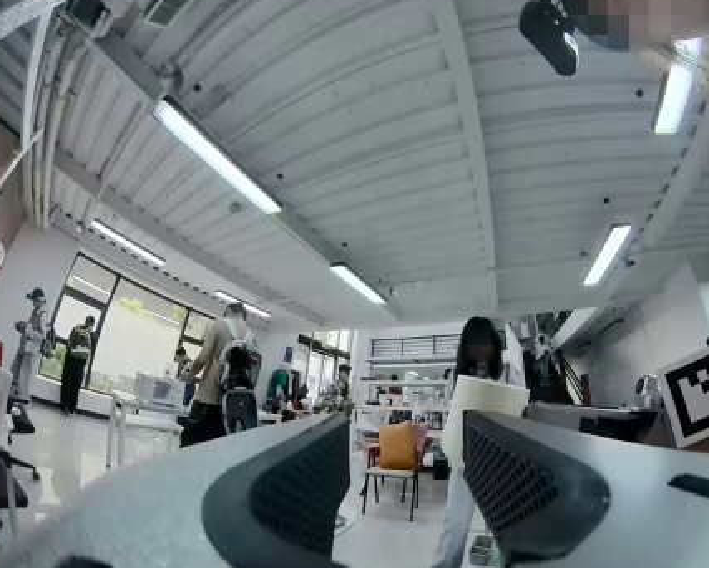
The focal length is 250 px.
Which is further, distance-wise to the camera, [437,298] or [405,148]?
[437,298]

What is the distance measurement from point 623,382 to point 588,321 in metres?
1.727

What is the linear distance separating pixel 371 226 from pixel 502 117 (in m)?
1.725

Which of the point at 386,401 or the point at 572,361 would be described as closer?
the point at 386,401

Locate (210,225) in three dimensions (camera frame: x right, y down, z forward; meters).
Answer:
(-1.908, -0.767, 3.156)

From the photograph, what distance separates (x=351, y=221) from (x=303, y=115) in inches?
49.74

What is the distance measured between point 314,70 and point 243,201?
5.428 ft

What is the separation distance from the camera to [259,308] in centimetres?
500.9

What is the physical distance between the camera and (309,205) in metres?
2.630

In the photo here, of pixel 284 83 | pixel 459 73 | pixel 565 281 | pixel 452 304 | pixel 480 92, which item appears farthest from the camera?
pixel 452 304

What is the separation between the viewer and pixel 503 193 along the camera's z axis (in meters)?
2.040

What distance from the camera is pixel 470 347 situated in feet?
4.403

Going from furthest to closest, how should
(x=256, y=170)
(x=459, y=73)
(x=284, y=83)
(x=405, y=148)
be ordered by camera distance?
(x=256, y=170)
(x=405, y=148)
(x=284, y=83)
(x=459, y=73)

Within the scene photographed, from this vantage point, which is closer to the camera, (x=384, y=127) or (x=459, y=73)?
(x=459, y=73)

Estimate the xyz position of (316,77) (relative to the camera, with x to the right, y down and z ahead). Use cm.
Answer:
(-31.1, -138.7, 145.2)

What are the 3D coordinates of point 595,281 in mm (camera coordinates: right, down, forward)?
(2943, -57, 2237)

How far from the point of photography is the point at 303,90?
1.550m

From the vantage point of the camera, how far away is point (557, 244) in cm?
249.3

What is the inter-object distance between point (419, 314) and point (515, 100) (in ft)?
13.509

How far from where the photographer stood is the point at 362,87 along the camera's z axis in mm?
1474

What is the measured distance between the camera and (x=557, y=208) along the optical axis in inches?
79.00

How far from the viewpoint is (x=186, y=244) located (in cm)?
354.3

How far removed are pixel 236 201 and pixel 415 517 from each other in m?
3.789
